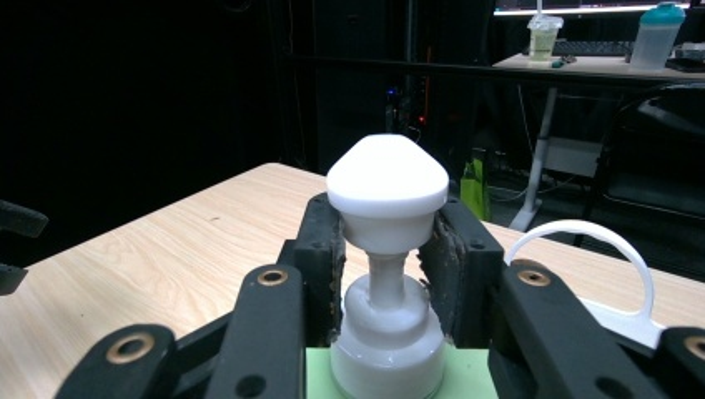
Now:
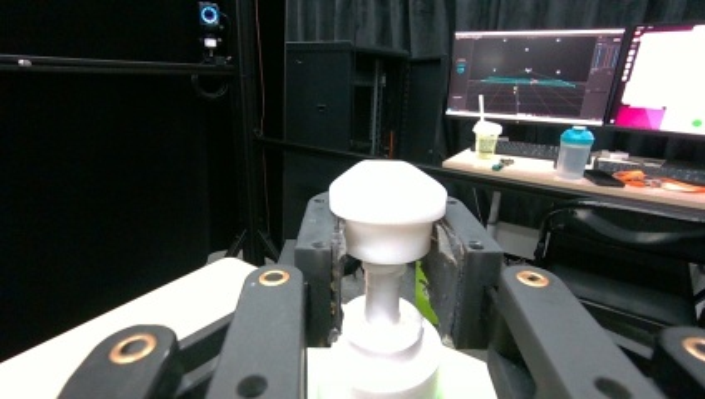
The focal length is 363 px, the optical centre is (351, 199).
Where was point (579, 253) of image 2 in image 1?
[649, 159]
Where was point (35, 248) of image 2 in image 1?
[82, 172]
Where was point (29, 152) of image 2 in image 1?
[60, 72]
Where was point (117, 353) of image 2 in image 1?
on the gripper
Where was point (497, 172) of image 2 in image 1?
[558, 68]
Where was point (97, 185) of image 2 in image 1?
[131, 109]
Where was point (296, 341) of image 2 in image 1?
on the gripper
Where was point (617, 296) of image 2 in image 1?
[695, 201]
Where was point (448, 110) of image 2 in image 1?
[496, 10]
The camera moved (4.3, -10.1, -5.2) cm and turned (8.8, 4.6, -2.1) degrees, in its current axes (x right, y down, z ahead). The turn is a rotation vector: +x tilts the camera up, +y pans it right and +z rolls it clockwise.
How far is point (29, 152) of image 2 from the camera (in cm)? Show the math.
Match in image 1: (60, 72)
Lens distortion: small
With the camera's turn undone = (60, 72) rotated by (-8.8, -4.6, 2.1) degrees = (28, 114)
Parallax in y = 114 − 152 = -38 px
Pixels from centre = 114 − 199 = -85 px
Depth = (focal length × move down − pixels from centre × move ahead) / parallax = (363 × (-10.1) − (-85) × (-5.2)) / (-38) = (-3666.3 − 442) / (-38) = -4108.3 / (-38) = 108.1 cm
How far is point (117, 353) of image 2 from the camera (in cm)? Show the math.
Match in image 1: it moves with the camera, so can't triangulate
Depth by eye ≈ 5.5 cm
